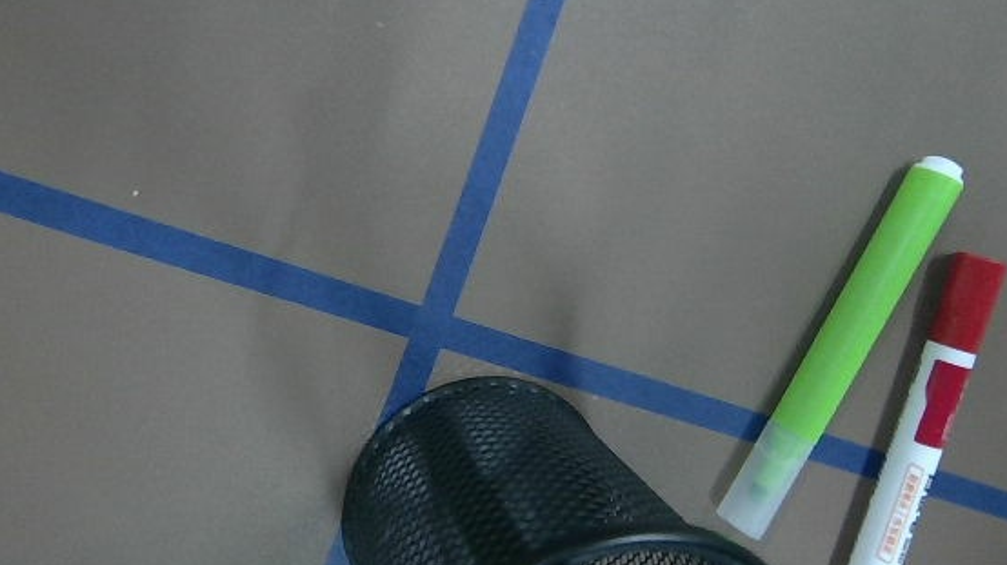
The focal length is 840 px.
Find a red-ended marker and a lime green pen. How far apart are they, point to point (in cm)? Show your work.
Red-ended marker: at (975, 278), depth ≈ 27.0 cm
Lime green pen: at (931, 188), depth ≈ 26.1 cm
Offset in the image plane ≈ 3.5 cm
Depth offset = 27.0 - 26.1 = 0.9 cm
Distance = sqrt(offset in the image plane^2 + depth offset^2) = sqrt(3.5^2 + 0.9^2) = 3.6 cm
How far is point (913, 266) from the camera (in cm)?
26.3
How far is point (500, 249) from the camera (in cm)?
24.2
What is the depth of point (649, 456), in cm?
26.4
